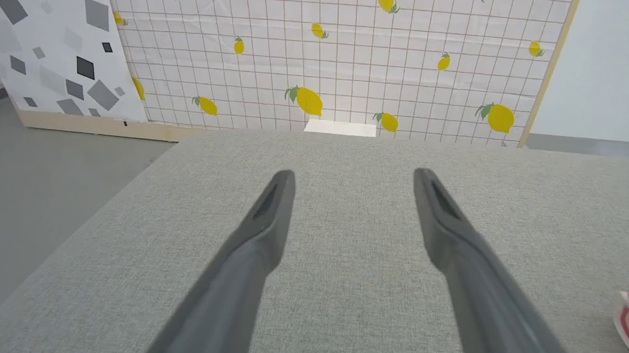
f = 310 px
1. What's the distance from my viewpoint to the point at 117,315? I need it in centimeters.
The estimated depth of the point at 117,315 from the camera is 23.8 centimeters.
2. Which one is more distant from the lens: the point at 27,143 or the point at 193,156?
Between the point at 27,143 and the point at 193,156, the greater distance from the camera belongs to the point at 27,143.
3. Please verify whether the lens is less than 140 centimeters from the point at 459,107. (Y/N)
Y
4. When you look at this photo, can you tell me which of the two, the point at 134,69 or the point at 326,200, is positioned farther away from the camera that took it?
Of the point at 134,69 and the point at 326,200, the camera is farther from the point at 134,69.
5. Let me know the depth of the point at 94,56. I need it in centimeters.
In camera coordinates, the point at 94,56 has a depth of 97.5 centimeters.
